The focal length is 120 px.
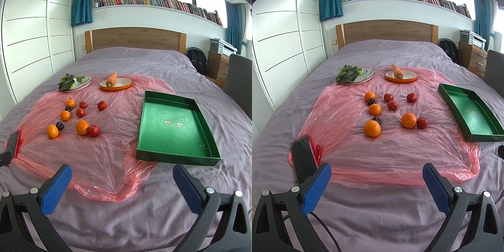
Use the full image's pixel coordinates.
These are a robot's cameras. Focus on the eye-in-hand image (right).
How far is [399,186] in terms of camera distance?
0.679 feet

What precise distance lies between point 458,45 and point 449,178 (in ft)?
7.305

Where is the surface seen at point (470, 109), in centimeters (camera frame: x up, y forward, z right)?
(7.2, 37.4, 37.5)

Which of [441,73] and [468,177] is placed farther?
[441,73]

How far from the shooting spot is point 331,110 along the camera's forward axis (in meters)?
0.375

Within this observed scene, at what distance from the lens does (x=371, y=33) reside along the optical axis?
53.40 inches

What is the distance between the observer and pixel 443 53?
1.152m

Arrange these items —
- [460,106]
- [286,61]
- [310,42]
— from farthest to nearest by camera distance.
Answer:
[310,42] > [286,61] > [460,106]

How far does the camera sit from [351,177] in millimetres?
226

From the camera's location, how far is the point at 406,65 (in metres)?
0.739

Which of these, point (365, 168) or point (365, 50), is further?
point (365, 50)

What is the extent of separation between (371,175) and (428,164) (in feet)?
0.500

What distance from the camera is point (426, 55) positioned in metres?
1.026

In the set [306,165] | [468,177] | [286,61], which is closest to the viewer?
[468,177]

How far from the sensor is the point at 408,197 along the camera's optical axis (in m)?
0.189

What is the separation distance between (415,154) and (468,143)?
166 mm

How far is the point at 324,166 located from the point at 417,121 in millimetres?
277

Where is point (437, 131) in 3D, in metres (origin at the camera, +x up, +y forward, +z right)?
(-0.013, 0.298, 0.162)

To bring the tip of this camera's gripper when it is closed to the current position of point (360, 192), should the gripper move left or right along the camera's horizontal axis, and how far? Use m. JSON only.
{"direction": "left", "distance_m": 0.031}

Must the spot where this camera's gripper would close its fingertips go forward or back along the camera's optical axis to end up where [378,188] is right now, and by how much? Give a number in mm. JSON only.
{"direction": "forward", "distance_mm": 79}

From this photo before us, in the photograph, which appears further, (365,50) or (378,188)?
(365,50)

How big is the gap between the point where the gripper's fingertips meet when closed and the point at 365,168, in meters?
0.122

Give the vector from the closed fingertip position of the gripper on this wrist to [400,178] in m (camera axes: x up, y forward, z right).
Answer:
(-0.063, 0.087, 0.048)

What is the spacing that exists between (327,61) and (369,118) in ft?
3.185

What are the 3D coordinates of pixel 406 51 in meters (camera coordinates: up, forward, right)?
(0.804, 1.083, 0.315)

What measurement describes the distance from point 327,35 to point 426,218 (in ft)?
7.317

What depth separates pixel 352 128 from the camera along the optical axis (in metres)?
0.323
